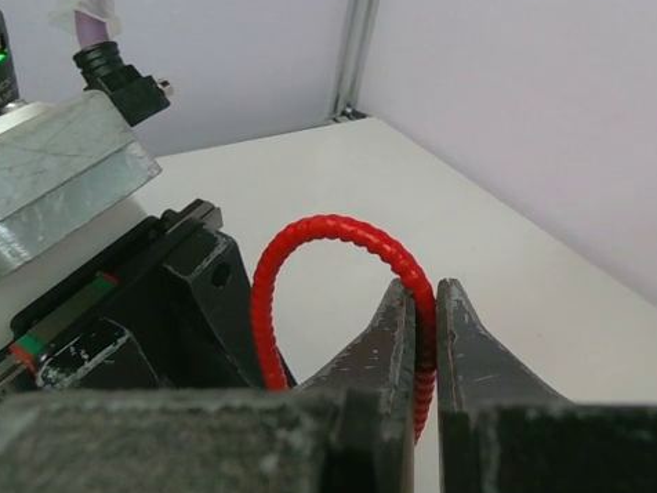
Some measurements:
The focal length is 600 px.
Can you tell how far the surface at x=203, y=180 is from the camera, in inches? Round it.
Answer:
Approx. 28 inches.
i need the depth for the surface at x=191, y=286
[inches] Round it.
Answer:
Approx. 7 inches.
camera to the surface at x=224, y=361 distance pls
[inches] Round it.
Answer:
Approx. 8 inches.
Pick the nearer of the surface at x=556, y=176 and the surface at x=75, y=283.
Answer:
The surface at x=75, y=283.
